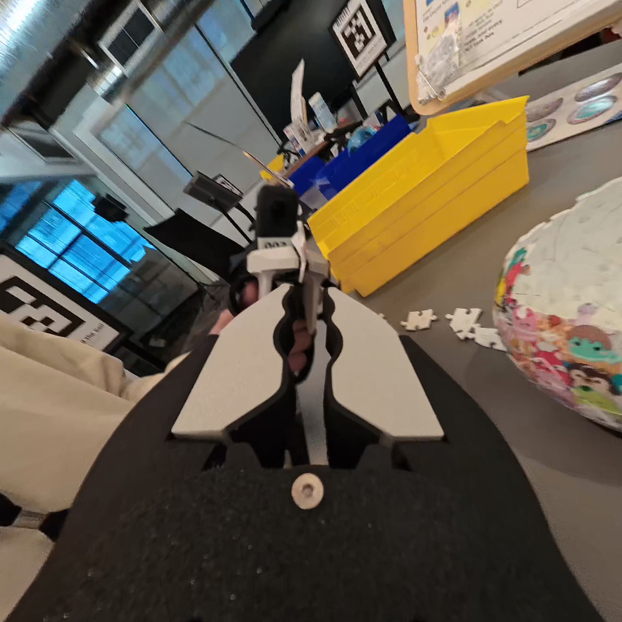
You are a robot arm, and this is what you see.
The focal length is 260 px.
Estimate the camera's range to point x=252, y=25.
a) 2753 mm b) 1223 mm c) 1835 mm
a)
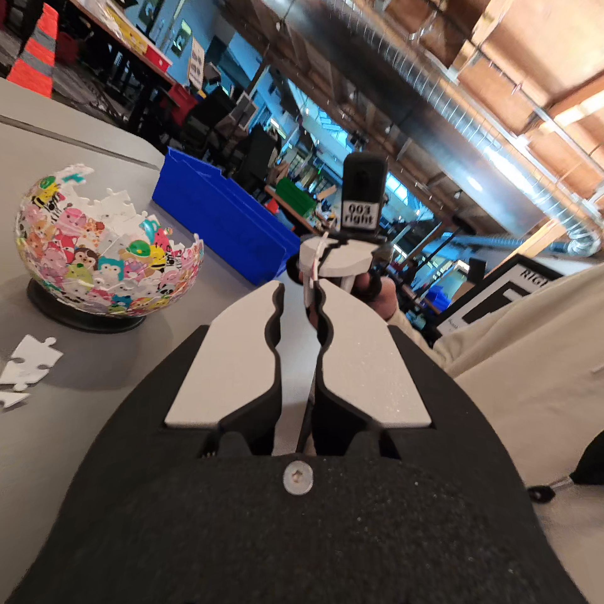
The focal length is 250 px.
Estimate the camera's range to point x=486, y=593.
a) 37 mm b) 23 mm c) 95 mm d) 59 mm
a)
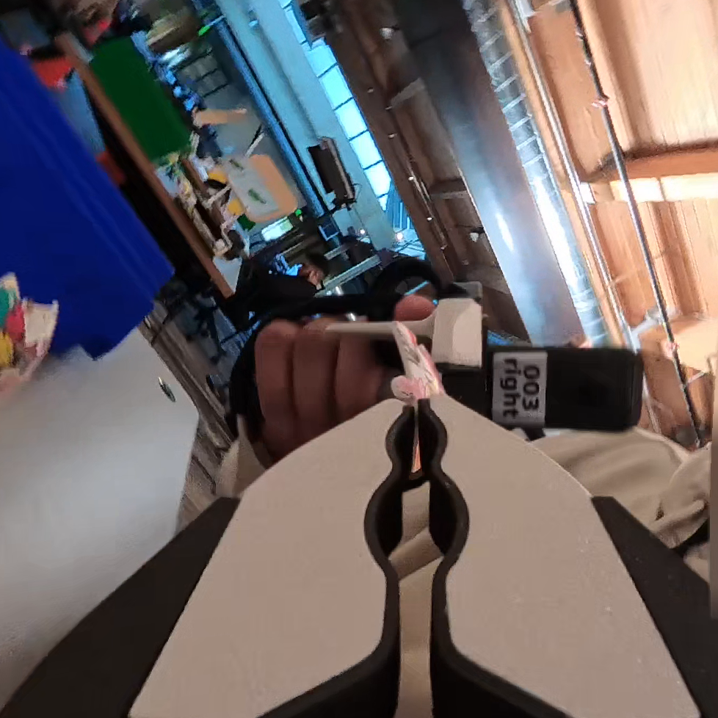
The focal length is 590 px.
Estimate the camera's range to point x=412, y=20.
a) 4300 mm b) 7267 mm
a)
